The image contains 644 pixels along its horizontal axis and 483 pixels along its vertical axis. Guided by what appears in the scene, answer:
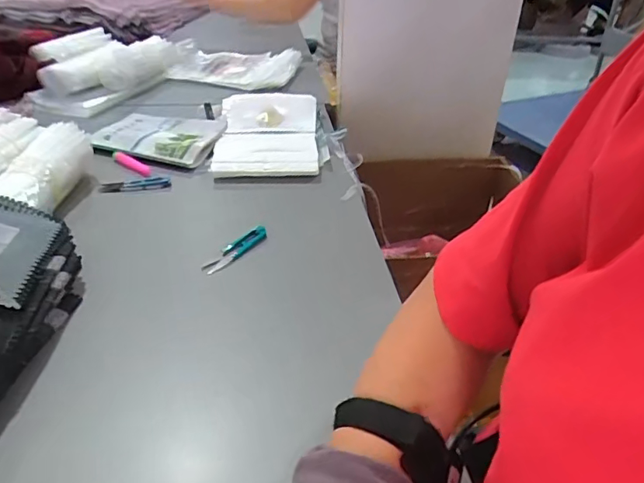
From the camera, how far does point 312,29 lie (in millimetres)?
1838

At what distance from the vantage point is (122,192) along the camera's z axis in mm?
762

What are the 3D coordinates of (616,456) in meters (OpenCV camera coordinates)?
(0.125, 0.092, 0.221)

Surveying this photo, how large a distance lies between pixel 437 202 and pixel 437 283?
0.856 metres

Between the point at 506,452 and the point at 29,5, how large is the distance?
1388mm

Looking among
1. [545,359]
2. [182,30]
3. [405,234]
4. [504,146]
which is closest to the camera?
[545,359]

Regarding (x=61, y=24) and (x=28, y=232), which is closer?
(x=28, y=232)

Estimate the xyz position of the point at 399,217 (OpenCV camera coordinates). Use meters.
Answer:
(0.180, -0.055, 1.203)

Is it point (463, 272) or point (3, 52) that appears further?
point (3, 52)

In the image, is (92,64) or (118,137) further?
(92,64)

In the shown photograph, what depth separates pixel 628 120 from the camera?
0.831ft

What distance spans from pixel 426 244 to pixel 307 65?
1.851 ft

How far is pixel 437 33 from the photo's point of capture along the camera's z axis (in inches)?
41.56

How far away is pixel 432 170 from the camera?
1138 mm

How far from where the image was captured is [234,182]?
80.5cm

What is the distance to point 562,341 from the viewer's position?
246 millimetres

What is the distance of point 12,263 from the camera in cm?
51.8

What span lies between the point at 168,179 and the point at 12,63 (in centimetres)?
44.0

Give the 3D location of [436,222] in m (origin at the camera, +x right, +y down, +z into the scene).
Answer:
(0.277, -0.046, 1.251)

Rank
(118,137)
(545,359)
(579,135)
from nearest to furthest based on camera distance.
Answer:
(545,359) < (579,135) < (118,137)

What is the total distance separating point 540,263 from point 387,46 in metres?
0.837

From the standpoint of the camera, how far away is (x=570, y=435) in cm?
24.1

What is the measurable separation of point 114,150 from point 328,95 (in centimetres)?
56.3
